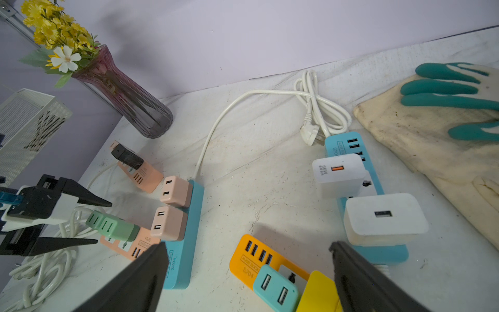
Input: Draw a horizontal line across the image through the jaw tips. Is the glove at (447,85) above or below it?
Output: above
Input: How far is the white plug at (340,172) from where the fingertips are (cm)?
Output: approx 14 centimetres
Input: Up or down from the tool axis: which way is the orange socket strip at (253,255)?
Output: down
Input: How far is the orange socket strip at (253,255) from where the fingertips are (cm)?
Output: approx 15 centimetres
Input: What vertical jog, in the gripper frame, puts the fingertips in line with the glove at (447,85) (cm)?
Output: 6 centimetres up
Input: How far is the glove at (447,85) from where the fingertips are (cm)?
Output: approx 34 centimetres
